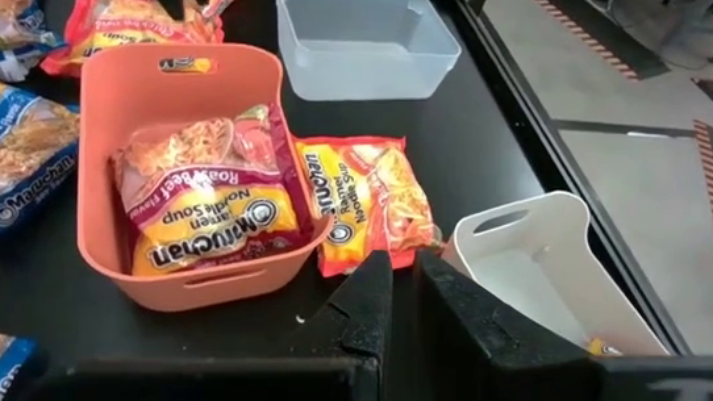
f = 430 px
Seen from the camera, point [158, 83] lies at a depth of 32.6 cm.
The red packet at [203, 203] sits 28.4 cm from the camera.
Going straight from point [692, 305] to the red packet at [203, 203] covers 193.7 cm.
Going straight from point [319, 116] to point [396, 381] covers 26.6 cm.
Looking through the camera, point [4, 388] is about 23.4 cm away.
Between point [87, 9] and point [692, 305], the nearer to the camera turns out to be point [87, 9].
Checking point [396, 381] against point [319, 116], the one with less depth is point [396, 381].
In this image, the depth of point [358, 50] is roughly 52.9 cm.
